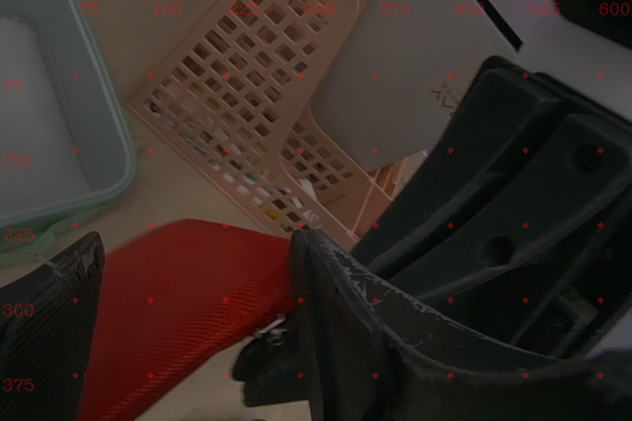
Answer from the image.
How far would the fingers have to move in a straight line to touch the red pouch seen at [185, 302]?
0.019 meters

